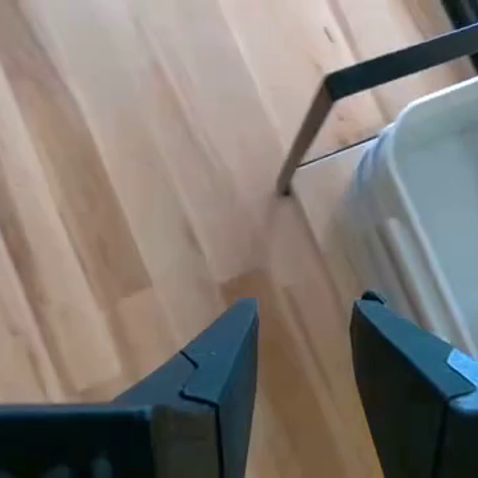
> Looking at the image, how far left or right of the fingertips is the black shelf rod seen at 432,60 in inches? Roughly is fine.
2 in right
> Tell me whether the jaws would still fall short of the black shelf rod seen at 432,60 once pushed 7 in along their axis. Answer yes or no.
no
